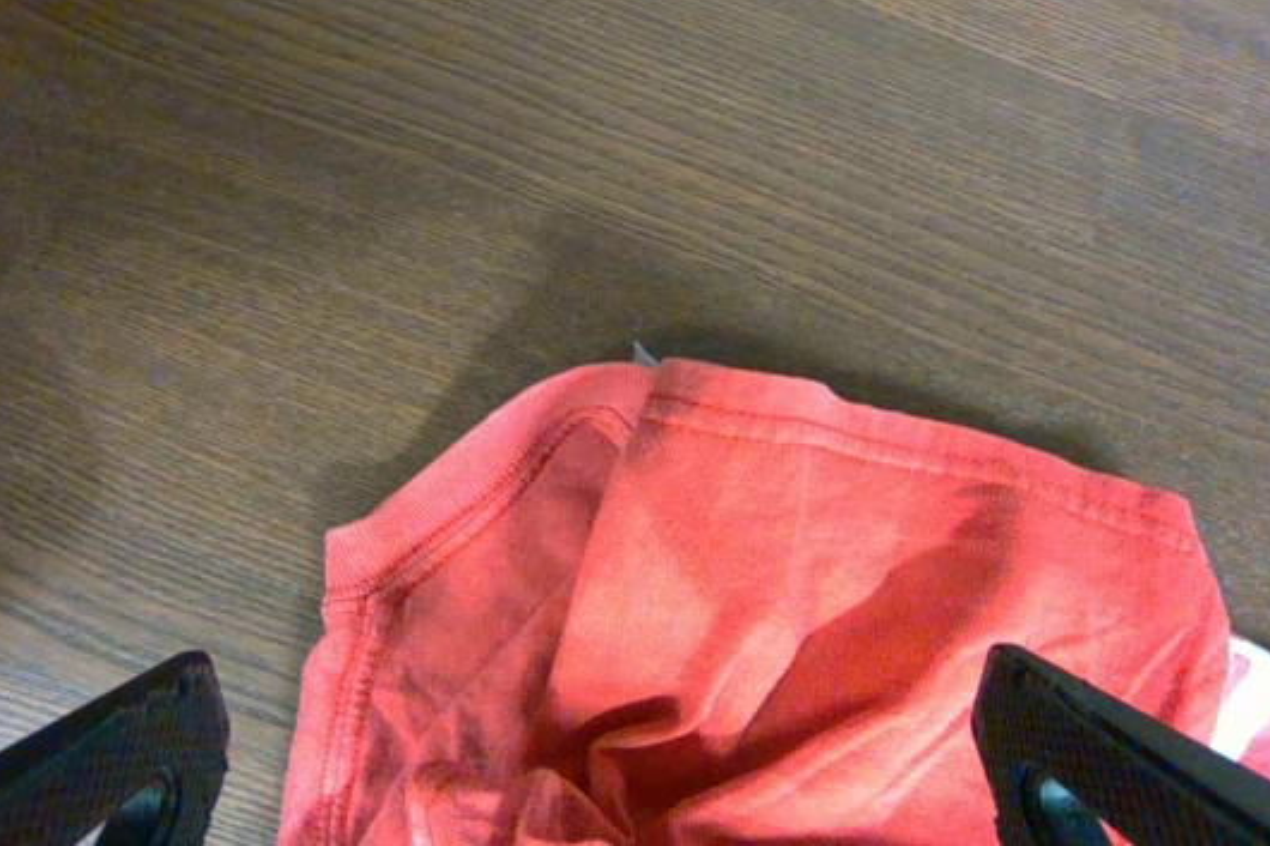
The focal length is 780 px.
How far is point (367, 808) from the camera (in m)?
0.201
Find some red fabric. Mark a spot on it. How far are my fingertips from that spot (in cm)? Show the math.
Where the fingertips would meet: at (598, 692), depth ≈ 9.5 cm
Red fabric: at (676, 597), depth ≈ 19.3 cm
Ahead = object depth − fingertip depth = 19.3 − 9.5 = 9.8 cm
Right of the fingertips ≈ 1.8 cm
Down from the fingertips ≈ 1.1 cm
Distance = √(ahead² + right² + down²) = √(9.8² + 1.8² + 1.1²) = 10.0 cm
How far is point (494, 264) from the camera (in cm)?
23.3
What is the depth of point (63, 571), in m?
0.207
